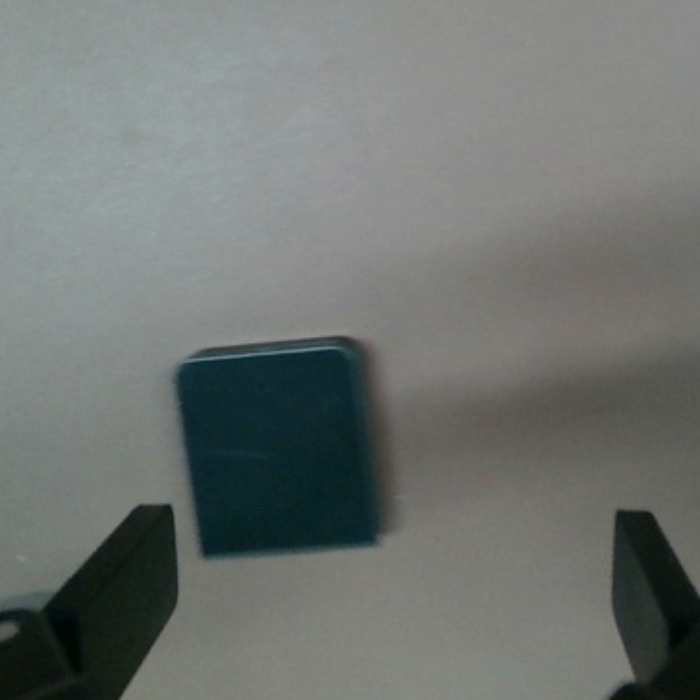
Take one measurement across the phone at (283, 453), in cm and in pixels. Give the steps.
Actual size ≈ 8.5 cm
Opposite edges: (271, 343), (294, 552)
Size in pixels = √((294 - 271)² + (552 - 343)²) = 210 px
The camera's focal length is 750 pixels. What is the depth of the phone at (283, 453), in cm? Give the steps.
Distance = focal length · actual size / size in pixels = 750 · 8.5 / 210 = 30.4 cm
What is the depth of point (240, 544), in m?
0.30
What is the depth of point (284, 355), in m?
0.29
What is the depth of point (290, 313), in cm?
29.9
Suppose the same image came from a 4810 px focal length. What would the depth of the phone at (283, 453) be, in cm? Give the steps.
Distance = focal length · actual size / size in pixels = 4810 · 8.5 / 210 = 194.7 cm
